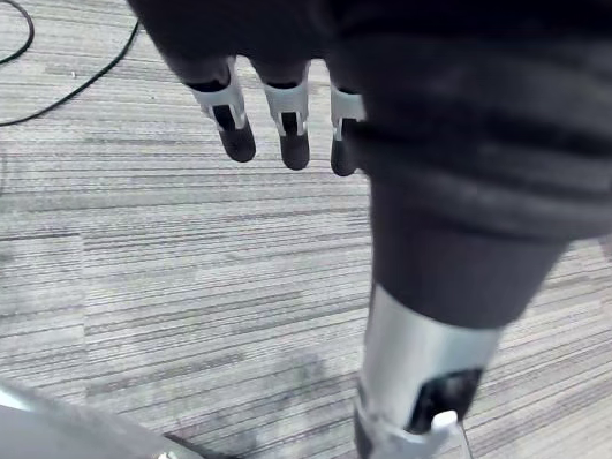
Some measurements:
> depth from camera for point (191, 408)
I need it in centimetres. Format: JSON
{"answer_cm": 43.4}
> depth from camera for point (113, 275)
I need it in centimetres. Format: JSON
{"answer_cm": 46.7}
> depth from camera for point (54, 120)
I need it in centimetres. Format: JSON
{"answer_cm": 51.7}
